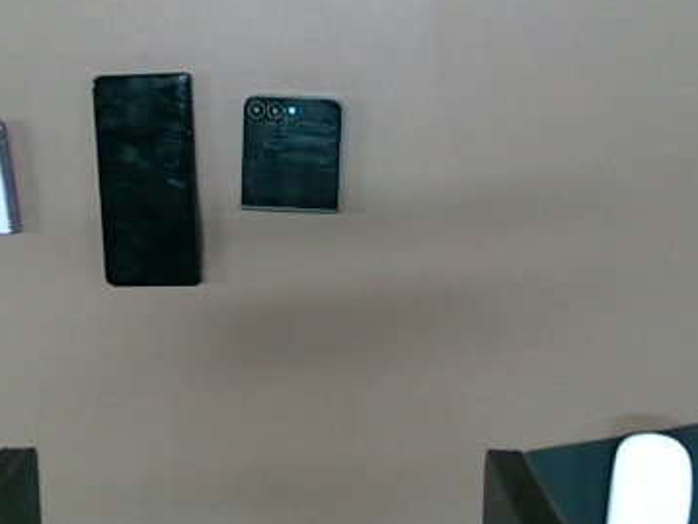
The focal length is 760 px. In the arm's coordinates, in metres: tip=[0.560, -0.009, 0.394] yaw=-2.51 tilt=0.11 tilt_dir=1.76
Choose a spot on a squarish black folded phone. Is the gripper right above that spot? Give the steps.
Squarish black folded phone: at (291, 150)
Going straight down, the gripper lands at: (321, 166)
Offset right in the image ≈ -0.021 m
Offset up in the image ≈ 0.012 m
Image right, in the arm's axes = (cos(yaw), sin(yaw)) = (cos(-2.51), sin(-2.51)) = (-0.807, -0.590)
Image up, in the arm's axes = (-sin(yaw), cos(yaw)) = (0.590, -0.807)
Move = offset right × image right + offset up × image up = -0.021 × (-0.807, -0.590) + 0.012 × (0.590, -0.807) = (0.024, 0.003) m
Target = tip + move = (0.560, -0.009) + (0.024, 0.003) = (0.584, -0.006) m
Length of the move = √(0.024² + 0.003²) = 0.024 m
Lined up (within 0.02 m)? 0.024 ≥ 0.02, so no
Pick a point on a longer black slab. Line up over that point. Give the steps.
Longer black slab: at (149, 180)
Going straight down, the gripper lands at: (321, 166)
Offset right in the image ≈ -0.126 m
Offset up in the image ≈ -0.007 m
Image right, in the arm's axes = (cos(yaw), sin(yaw)) = (cos(-2.51), sin(-2.51)) = (-0.807, -0.590)
Image up, in the arm's axes = (-sin(yaw), cos(yaw)) = (0.590, -0.807)
Move = offset right × image right + offset up × image up = -0.126 × (-0.807, -0.590) + (-0.007) × (0.590, -0.807) = (0.098, 0.080) m
Target = tip + move = (0.560, -0.009) + (0.098, 0.080) = (0.658, 0.071) m
Length of the move = √(0.098² + 0.080²) = 0.127 m
Lined up already (within 0.02 m)? 0.127 ≥ 0.02, so no
